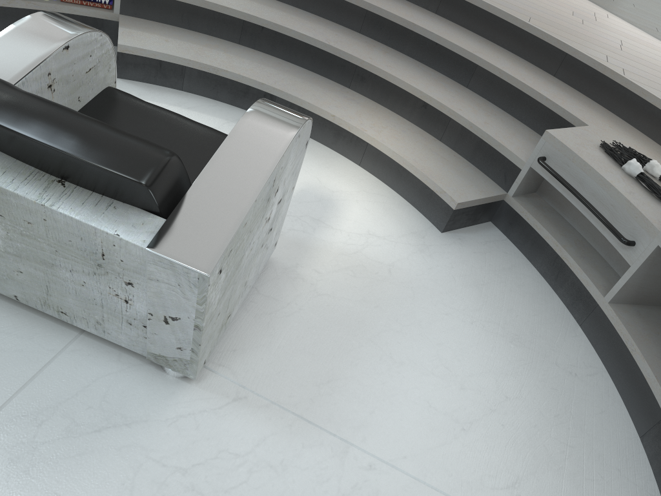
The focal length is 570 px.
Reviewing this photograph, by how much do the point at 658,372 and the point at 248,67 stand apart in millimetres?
2210

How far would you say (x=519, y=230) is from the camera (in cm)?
263

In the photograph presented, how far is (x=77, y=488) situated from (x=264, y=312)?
2.48ft

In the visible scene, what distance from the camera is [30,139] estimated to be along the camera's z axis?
1.14m

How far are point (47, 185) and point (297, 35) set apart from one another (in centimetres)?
198

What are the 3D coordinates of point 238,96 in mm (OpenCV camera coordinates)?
(-458, -668, 2846)

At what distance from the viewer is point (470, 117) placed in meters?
2.76

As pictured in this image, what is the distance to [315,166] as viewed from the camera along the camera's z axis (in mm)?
2677

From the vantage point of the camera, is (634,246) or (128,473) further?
(634,246)

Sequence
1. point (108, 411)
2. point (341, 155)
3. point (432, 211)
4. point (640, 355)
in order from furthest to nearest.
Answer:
1. point (341, 155)
2. point (432, 211)
3. point (640, 355)
4. point (108, 411)

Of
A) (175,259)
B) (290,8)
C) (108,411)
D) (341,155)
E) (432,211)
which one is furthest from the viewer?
(290,8)

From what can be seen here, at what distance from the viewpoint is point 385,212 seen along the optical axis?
255 cm

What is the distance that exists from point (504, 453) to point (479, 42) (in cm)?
223

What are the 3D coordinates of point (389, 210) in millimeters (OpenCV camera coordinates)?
(266, -90, 2577)

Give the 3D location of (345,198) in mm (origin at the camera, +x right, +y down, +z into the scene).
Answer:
(65, -143, 2546)

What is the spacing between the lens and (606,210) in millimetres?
2245

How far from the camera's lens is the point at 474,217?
2.64 meters

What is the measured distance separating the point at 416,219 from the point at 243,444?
1.38 metres

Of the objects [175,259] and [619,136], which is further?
[619,136]

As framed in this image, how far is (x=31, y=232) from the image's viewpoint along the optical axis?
52.3 inches

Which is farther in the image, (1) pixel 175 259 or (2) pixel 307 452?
(2) pixel 307 452

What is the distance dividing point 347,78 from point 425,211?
88cm

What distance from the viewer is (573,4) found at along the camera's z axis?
3873 mm
